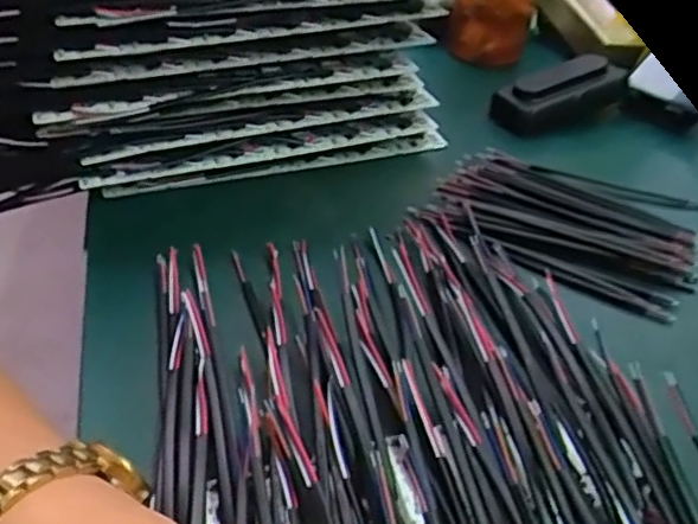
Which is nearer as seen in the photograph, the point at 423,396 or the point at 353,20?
the point at 423,396

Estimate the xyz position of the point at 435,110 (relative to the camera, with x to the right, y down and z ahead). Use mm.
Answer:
(62, -108, 486)

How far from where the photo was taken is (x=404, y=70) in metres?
0.460

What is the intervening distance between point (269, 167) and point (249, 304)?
0.446 ft

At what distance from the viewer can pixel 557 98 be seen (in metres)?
0.499

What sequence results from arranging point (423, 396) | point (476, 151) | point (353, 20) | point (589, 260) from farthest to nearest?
point (476, 151), point (353, 20), point (589, 260), point (423, 396)

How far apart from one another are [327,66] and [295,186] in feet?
0.267

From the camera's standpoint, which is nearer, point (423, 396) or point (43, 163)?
point (423, 396)

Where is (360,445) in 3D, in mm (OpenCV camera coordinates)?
(5, 74, 278)

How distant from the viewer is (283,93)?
1.457ft

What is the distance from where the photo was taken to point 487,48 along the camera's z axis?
0.596m

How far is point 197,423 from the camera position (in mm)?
281

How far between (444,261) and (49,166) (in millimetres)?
248

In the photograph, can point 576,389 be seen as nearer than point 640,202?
Yes

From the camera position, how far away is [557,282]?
1.223 ft

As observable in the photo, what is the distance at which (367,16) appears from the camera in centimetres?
42.7

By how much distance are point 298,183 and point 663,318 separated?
24.2 cm

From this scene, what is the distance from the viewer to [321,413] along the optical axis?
0.274 meters

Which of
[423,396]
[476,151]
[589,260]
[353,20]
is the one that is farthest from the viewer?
[476,151]

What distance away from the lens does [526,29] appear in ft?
1.993

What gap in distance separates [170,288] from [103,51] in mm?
149

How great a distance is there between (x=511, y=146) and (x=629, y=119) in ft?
0.352

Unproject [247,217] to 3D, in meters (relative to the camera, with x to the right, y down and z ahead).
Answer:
(-0.066, -0.029, 0.444)
